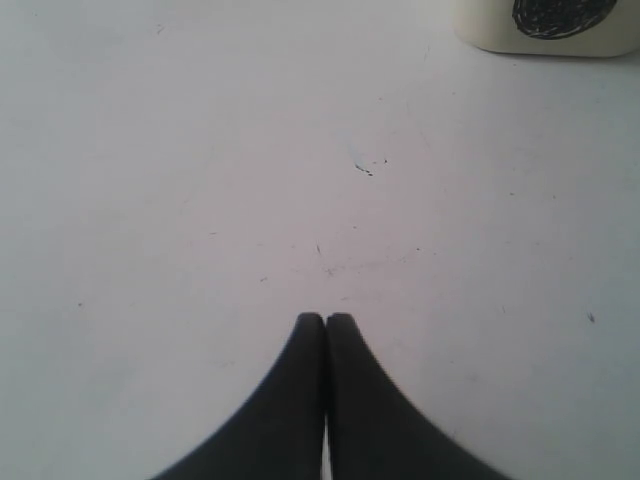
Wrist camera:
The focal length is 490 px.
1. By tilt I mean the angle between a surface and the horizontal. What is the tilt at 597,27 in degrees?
87
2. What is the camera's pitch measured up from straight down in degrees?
39
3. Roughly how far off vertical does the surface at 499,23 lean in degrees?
8
